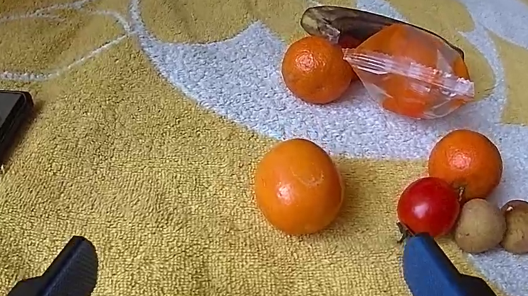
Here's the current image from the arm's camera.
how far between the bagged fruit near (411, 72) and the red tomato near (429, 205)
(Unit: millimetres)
It's about 69 mm.
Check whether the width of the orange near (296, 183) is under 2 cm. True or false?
False.
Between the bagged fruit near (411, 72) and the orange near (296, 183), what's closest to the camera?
Going with the orange.
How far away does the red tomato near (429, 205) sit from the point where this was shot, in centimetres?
15.3 cm or so.
